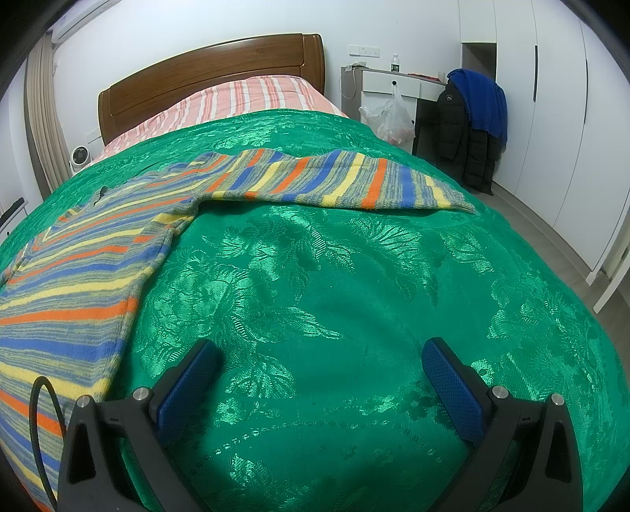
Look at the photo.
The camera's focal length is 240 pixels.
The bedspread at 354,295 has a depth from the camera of 12.7cm.
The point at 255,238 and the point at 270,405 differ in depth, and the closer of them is the point at 270,405.
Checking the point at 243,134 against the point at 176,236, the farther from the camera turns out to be the point at 243,134.
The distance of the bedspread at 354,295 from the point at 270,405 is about 6.9cm.
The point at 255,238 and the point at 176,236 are 8.3cm apart.
